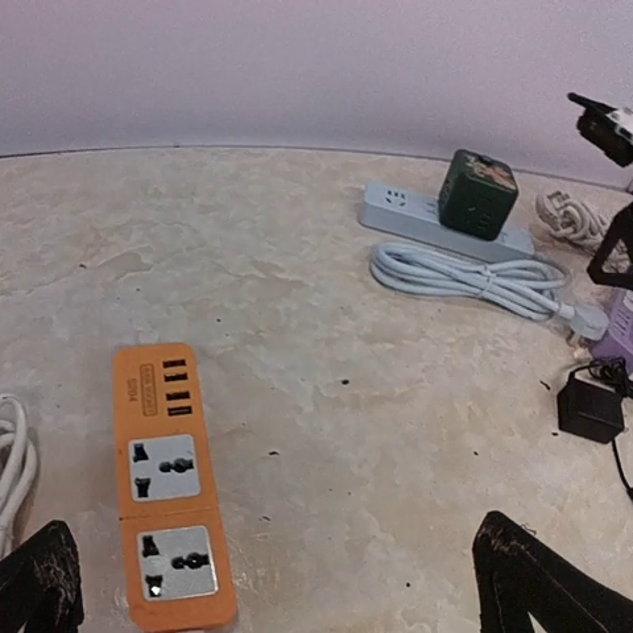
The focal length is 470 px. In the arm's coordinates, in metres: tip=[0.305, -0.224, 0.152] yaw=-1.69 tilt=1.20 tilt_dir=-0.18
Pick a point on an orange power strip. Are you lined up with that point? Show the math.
Orange power strip: pixel (181, 590)
Where the gripper would land, going straight down: (238, 606)
Error right in the picture ≈ -0.025 m
Error up in the picture ≈ 0.007 m
Picture right, in the arm's axes = (cos(yaw), sin(yaw)) = (cos(-1.69), sin(-1.69)) = (-0.119, -0.993)
Picture up, in the arm's axes = (-sin(yaw), cos(yaw)) = (0.993, -0.119)
Move = error right · picture right + error up · picture up = -0.025 · (-0.119, -0.993) + 0.007 · (0.993, -0.119) = (0.010, 0.024) m
New position = tip + move = (0.305, -0.224) + (0.010, 0.024) = (0.315, -0.200) m
Length of the move = √(0.010² + 0.024²) = 0.026 m
Lined up (within 0.02 m)? 0.026 ≥ 0.02, so no
